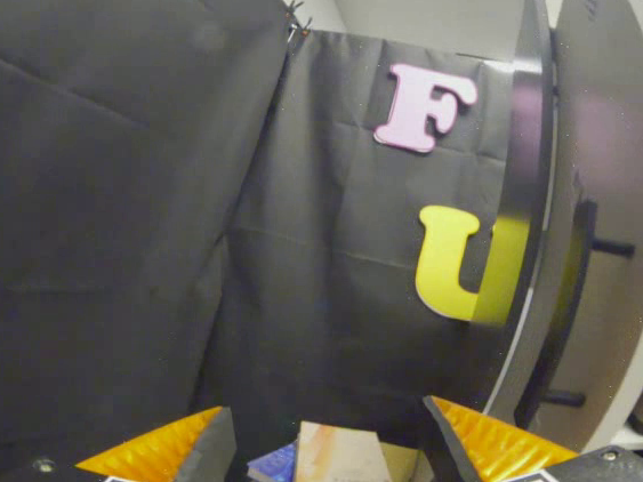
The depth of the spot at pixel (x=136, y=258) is 28.2 inches.
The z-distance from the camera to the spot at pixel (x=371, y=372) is 37.8 inches.
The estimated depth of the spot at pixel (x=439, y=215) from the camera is 38.6 inches.
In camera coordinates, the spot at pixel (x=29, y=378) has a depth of 18.3 inches.
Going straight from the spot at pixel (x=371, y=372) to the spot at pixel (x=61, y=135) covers 38.6 inches.
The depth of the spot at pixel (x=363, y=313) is 38.9 inches.
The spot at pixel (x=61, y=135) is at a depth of 19.2 inches.
